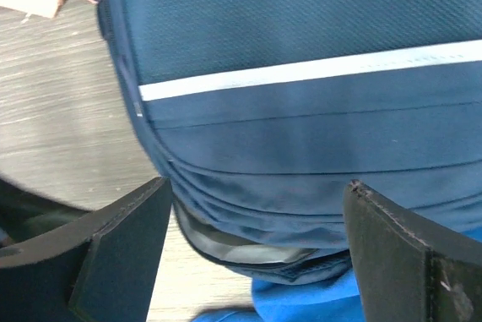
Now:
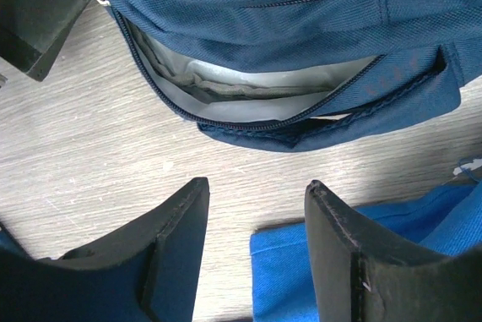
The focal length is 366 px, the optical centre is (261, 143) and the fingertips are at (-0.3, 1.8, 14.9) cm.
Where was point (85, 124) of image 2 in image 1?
[120, 124]
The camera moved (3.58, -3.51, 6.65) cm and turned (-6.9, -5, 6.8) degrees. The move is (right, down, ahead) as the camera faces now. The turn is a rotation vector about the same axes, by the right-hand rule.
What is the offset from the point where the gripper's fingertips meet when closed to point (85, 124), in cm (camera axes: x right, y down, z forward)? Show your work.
Same point in image 1: (120, 124)
Lens distortion: small
Corrected for the turn = (120, 124) rotated by (6.9, 5, -6.8) degrees = (150, 95)
Disparity in x = 150 - 85 = 65 px
Pixels from centre = 150 - 261 = -111 px
Depth = (focal length · move right - pixels from centre · move ahead) / disparity = (366 · 3.58 - (-111) · 6.65) / 65 = (1310.28 - (-738.15)) / 65 = 2048.43 / 65 = 31.5 cm
Right of the camera = (x - centre x) · depth / focal length = (85 - 261) · 31.5 / 366 = -15.1 cm
Down from the camera = (y - centre y) · depth / focal length = (124 - 143) · 31.5 / 366 = -1.6 cm
From the fingertips = (right, down, depth) - fingertips = (-15.1, -1.6, 31.5) - (-0.3, 1.8, 14.9) = (-14.8, -3.4, 16.6) cm
Is that point where the fingertips would close? no
